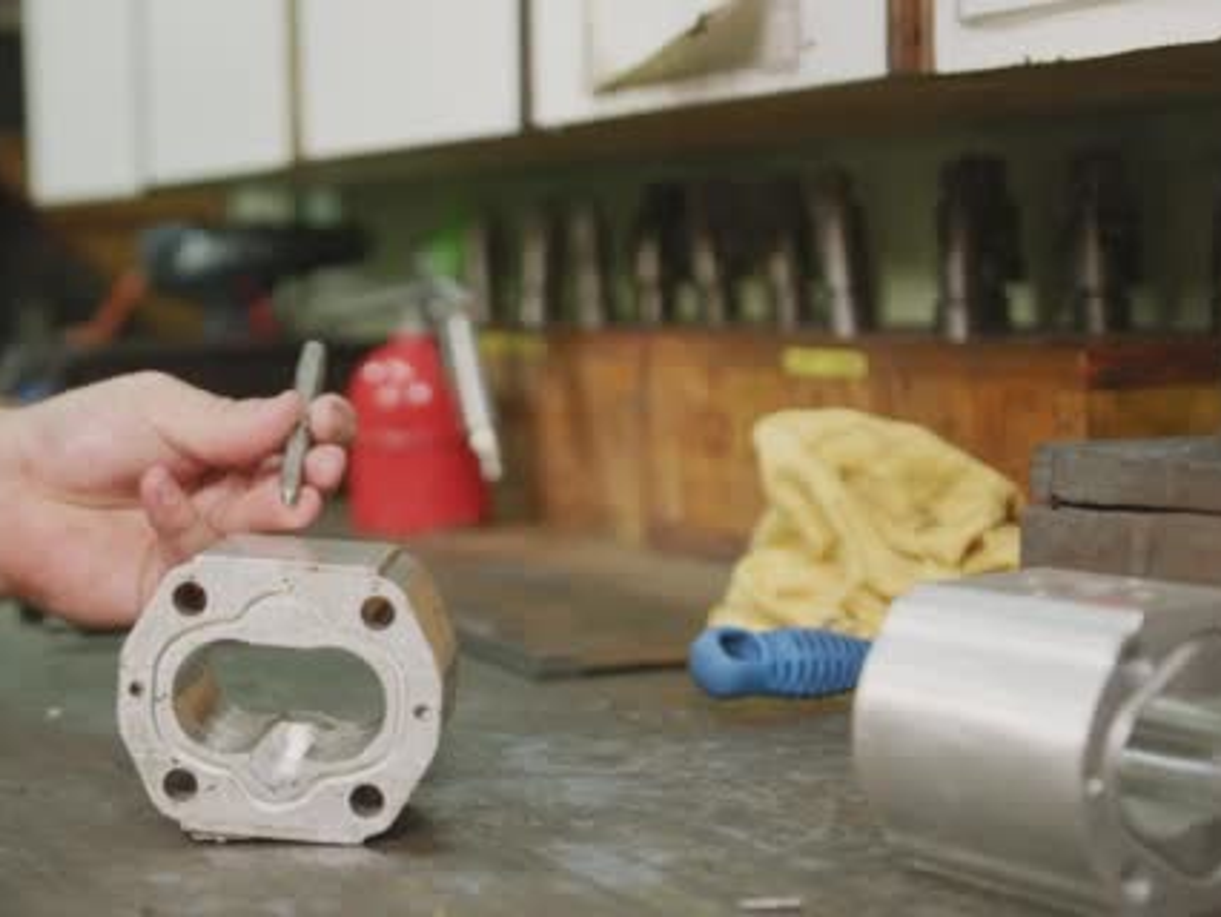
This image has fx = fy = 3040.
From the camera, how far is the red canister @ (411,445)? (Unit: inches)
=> 80.2
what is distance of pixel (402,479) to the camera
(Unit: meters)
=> 2.043
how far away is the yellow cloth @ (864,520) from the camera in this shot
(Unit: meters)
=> 1.514
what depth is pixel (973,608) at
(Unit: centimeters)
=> 111.3
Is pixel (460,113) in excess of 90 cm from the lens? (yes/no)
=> yes
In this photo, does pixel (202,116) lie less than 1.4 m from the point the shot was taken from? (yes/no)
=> no
